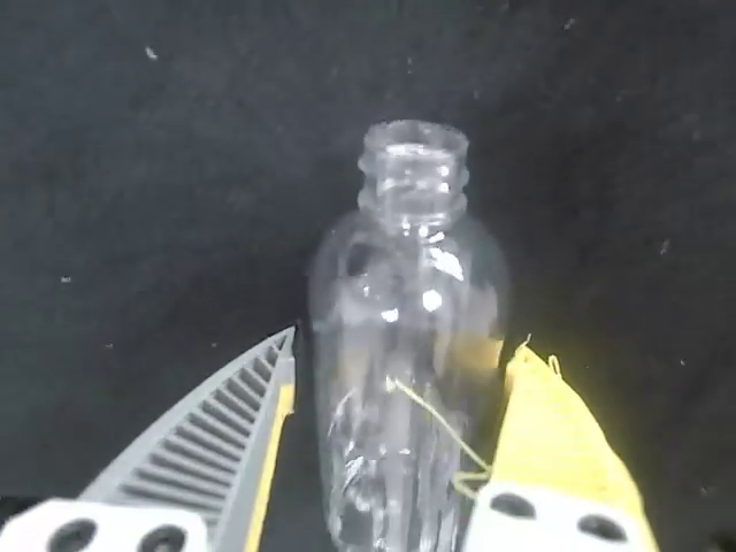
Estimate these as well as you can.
- Report the point-to-point distance between the spot at pixel <689, 133> and the spot at pixel <429, 191>. I need it in inches. Answer in JSON.
- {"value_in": 2.3}
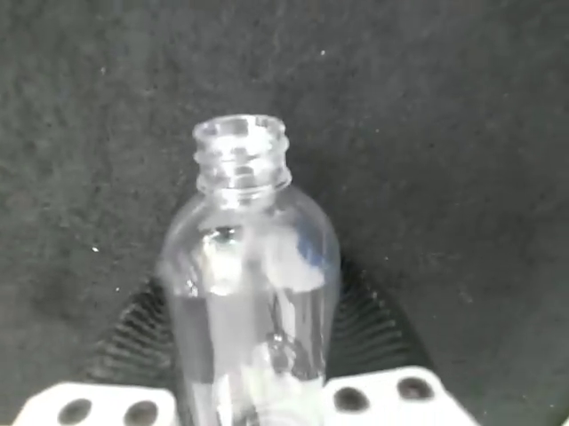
- Report the point-to-point distance between the spot at pixel <194, 98> and the spot at pixel <247, 113>. I need it in inches. Answer in JSON.
- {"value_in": 0.6}
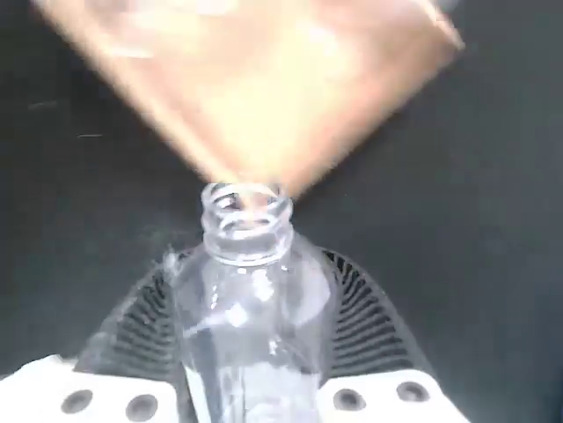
- Report the point-to-point distance between the spot at pixel <79, 228> and the spot at pixel <478, 29>. I need it in inches. Answer in JSON.
- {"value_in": 12.3}
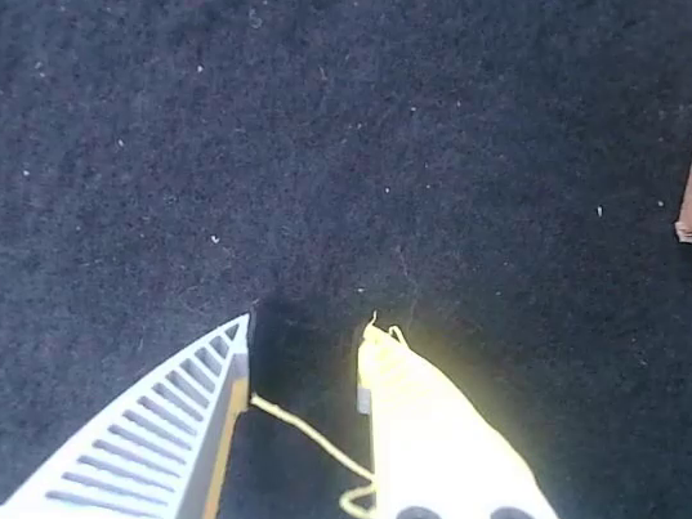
- Report the point-to-point distance between the black table located at <175, 101> and the spot at pixel <52, 314>. I need it in inches. Answer in JSON.
- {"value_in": 2.3}
